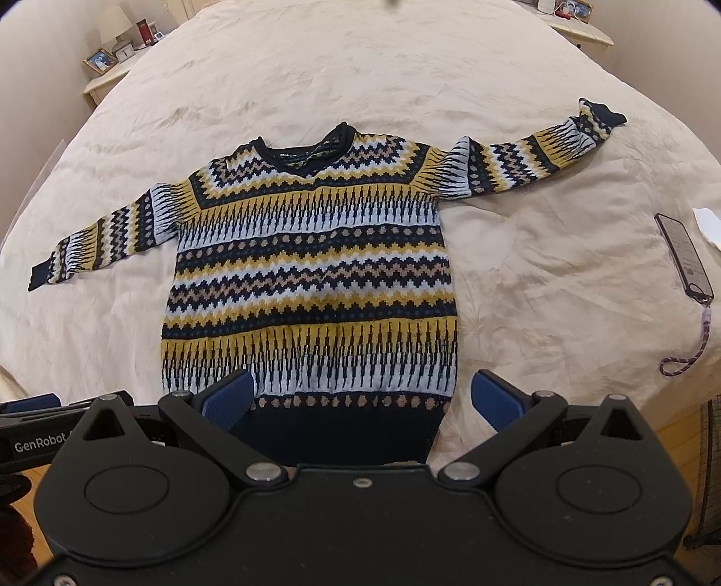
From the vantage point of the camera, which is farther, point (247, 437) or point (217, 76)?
point (217, 76)

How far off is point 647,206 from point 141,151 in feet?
3.273

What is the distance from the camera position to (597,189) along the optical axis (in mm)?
417

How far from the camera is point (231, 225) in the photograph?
1.587 feet

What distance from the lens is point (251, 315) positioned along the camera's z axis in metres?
0.420

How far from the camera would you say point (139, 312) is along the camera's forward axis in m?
0.439

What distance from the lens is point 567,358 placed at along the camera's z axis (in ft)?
1.191

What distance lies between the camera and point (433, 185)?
19.31 inches

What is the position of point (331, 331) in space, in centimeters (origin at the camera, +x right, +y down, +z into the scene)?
(-4.2, 3.9, 41.0)

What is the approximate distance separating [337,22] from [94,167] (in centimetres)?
85.1

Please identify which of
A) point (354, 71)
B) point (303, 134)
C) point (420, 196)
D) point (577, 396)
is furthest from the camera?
point (354, 71)

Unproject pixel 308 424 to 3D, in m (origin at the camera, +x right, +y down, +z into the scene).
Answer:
(-0.067, 0.144, 0.367)

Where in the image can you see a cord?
(705, 331)

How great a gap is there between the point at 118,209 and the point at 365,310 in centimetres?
53.8

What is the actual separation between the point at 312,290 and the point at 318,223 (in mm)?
114

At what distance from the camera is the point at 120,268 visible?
1.522 feet

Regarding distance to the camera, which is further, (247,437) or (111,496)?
(247,437)

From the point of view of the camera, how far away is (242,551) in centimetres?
3.8
